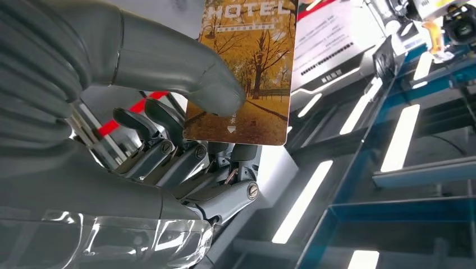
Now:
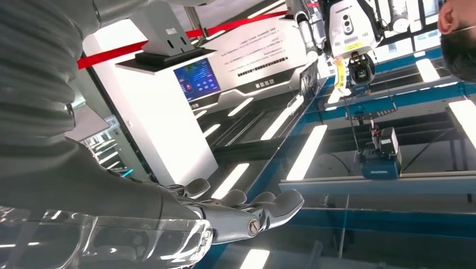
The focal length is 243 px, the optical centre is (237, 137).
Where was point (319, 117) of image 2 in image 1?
[404, 98]
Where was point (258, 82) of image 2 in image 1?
[324, 76]
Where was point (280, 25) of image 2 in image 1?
[340, 10]
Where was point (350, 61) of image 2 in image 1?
[445, 18]
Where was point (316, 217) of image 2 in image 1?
[430, 210]
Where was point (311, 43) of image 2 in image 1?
[389, 13]
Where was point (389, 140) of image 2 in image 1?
out of view
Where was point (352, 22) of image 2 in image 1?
out of view
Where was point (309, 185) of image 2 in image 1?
[413, 174]
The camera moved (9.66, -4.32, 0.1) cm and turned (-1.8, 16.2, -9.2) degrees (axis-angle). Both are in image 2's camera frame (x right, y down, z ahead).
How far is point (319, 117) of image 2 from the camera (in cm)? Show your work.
In image 1: (404, 98)
Lens distortion: small
Corrected for the turn = (404, 98) rotated by (1.8, -16.2, 9.2) degrees = (322, 115)
Shift in x = 322 - 319 = 3 px, too small to triangulate
Estimated depth: about 461.9 cm
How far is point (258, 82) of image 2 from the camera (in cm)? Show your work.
In image 1: (324, 76)
Lens distortion: small
Corrected for the turn = (324, 76) rotated by (1.8, -16.2, 9.2) degrees = (261, 80)
Shift in x = 261 - 258 = 3 px, too small to triangulate
Estimated depth: about 652.9 cm
